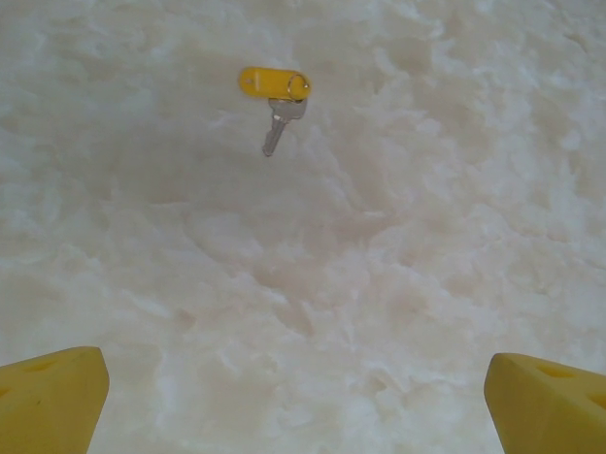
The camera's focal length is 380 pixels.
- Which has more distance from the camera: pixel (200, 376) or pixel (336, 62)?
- Pixel (336, 62).
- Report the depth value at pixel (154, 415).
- 19.8 cm.
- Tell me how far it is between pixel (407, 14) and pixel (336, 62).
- 8.3 cm.
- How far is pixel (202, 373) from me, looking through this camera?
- 20.9 cm.
